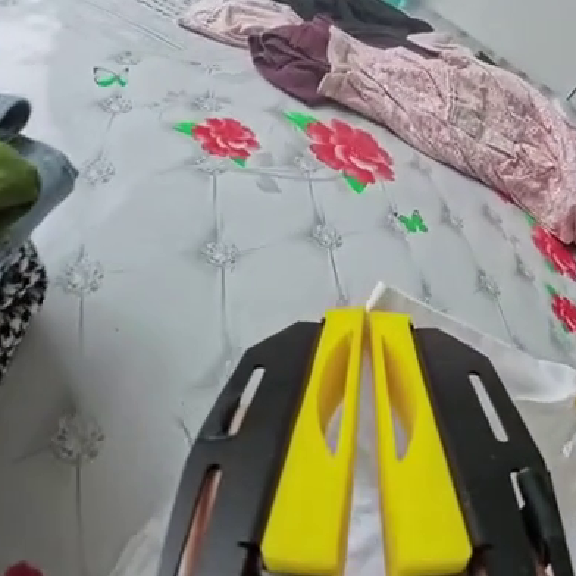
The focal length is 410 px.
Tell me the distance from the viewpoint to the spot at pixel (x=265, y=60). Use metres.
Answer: ~0.568 meters
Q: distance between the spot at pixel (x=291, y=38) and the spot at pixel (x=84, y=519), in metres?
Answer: ~0.654 meters
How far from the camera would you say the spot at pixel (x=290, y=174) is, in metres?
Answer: ~0.442 meters
